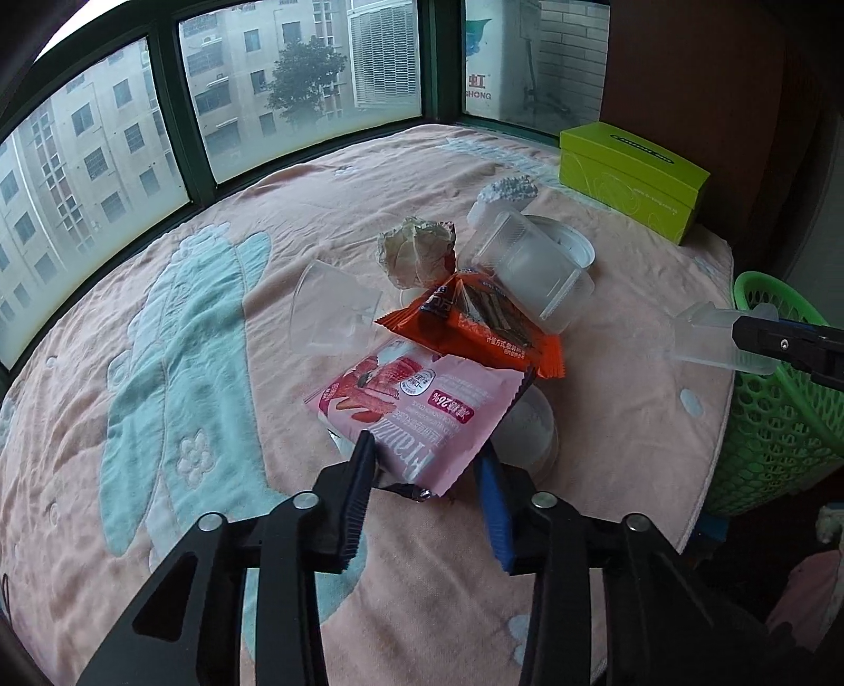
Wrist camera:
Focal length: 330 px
With y measured downward from the top of the image, whose center has the lower y number, the crumpled paper ball or the pink snack wrapper @ column 422, row 407? -> The crumpled paper ball
If the gripper traveled in a straight line from the camera to each object, which trip would be shorter, the crumpled paper ball or the pink snack wrapper @ column 422, row 407? -> The pink snack wrapper
